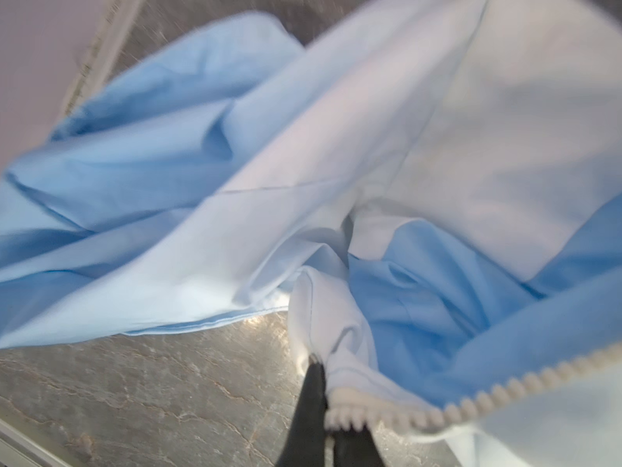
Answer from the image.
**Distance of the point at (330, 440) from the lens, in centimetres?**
6.3 centimetres

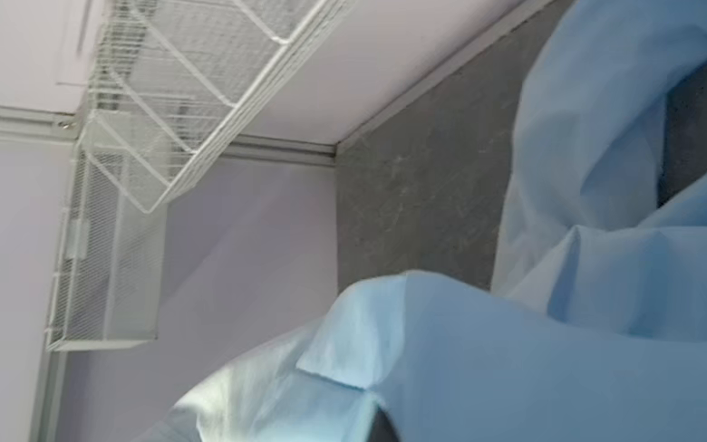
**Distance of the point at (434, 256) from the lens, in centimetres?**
74.9 centimetres

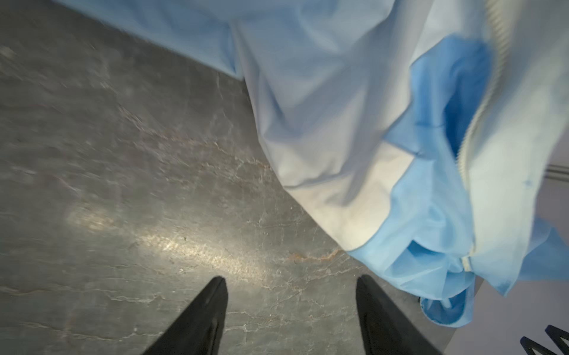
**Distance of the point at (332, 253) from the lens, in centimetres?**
28.5 centimetres

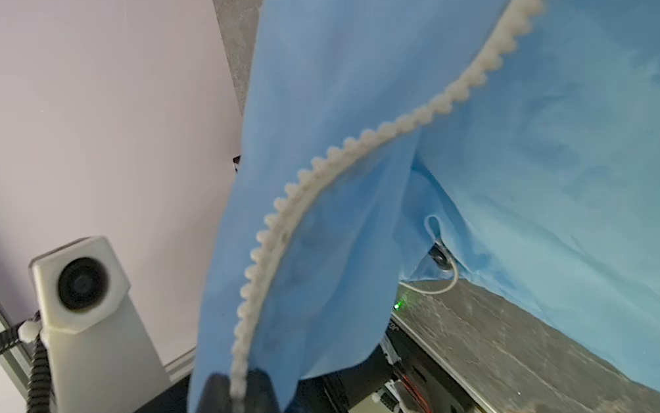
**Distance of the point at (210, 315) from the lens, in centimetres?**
10.3 centimetres

